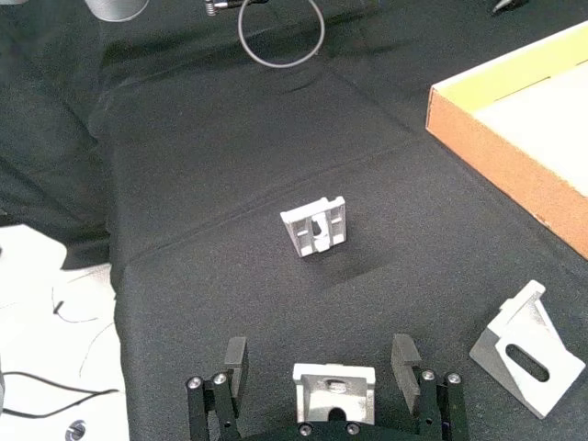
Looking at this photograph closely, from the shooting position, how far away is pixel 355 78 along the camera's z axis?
1.207 feet

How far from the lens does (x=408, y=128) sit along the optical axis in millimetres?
309

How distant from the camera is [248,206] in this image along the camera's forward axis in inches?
11.02

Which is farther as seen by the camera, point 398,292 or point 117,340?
point 117,340

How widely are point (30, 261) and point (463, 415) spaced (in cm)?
155.5

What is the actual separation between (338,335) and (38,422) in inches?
43.92

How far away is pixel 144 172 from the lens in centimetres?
32.5

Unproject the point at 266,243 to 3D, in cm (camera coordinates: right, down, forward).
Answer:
(-1.8, 1.6, 25.5)

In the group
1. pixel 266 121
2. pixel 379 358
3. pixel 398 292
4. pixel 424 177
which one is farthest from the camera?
pixel 266 121

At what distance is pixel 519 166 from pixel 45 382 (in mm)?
1251

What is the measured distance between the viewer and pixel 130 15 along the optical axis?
1.100 ft

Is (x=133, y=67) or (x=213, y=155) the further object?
(x=133, y=67)

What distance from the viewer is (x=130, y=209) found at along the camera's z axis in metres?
0.299

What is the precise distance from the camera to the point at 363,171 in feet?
0.934

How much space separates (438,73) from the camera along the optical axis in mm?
355

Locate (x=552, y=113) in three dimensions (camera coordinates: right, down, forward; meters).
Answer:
(0.213, -0.089, 0.295)

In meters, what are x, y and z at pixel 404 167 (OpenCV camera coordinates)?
(0.087, -0.042, 0.281)

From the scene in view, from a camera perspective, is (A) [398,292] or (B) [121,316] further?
(B) [121,316]

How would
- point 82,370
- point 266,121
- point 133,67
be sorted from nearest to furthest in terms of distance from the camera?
point 266,121, point 133,67, point 82,370

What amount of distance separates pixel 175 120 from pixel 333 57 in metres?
0.185

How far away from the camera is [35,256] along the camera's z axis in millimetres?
1312

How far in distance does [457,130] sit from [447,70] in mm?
123

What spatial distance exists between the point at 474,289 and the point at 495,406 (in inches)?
2.48
